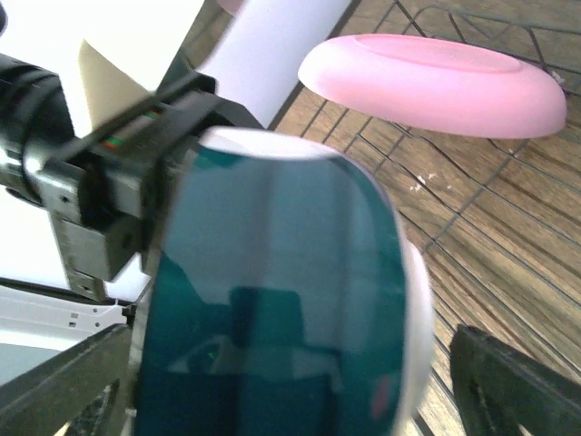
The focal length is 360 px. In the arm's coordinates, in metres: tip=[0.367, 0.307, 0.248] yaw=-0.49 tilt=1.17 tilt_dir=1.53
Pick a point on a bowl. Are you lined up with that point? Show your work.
Bowl: pixel (281, 309)
Where the gripper would land if lowered vertically: (546, 397)
Offset right in the image ~ 0.019 m, after correcting for the viewing angle (in raw pixels, the point is left of the landing spot)
Offset up in the image ~ 0.001 m
Image right, in the arm's axes = (cos(yaw), sin(yaw)) = (cos(-0.49), sin(-0.49)) = (0.882, -0.471)
Image up, in the arm's axes = (-sin(yaw), cos(yaw)) = (0.471, 0.882)
Move = offset right * image right + offset up * image up = 0.019 * (0.882, -0.471) + 0.001 * (0.471, 0.882) = (0.017, -0.008) m
Target = tip + move = (0.367, 0.307) + (0.017, -0.008) = (0.384, 0.299) m
Distance to move = sqrt(0.017**2 + (-0.008)**2) = 0.019 m
Lined up (within 0.02 m)? 0.019 < 0.02, so yes
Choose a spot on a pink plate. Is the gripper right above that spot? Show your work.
Pink plate: pixel (427, 82)
Where the gripper would land if lowered vertically: (546, 397)
Offset right in the image ~ 0.029 m, after correcting for the viewing angle (in raw pixels, the point is left of the landing spot)
Offset up in the image ~ 0.152 m
Image right, in the arm's axes = (cos(yaw), sin(yaw)) = (cos(-0.49), sin(-0.49)) = (0.882, -0.471)
Image up, in the arm's axes = (-sin(yaw), cos(yaw)) = (0.471, 0.882)
Move = offset right * image right + offset up * image up = 0.029 * (0.882, -0.471) + 0.152 * (0.471, 0.882) = (0.097, 0.120) m
Target = tip + move = (0.367, 0.307) + (0.097, 0.120) = (0.464, 0.427) m
Distance to move = sqrt(0.097**2 + 0.120**2) = 0.154 m
Lined up (within 0.02 m)? 0.154 >= 0.02, so no
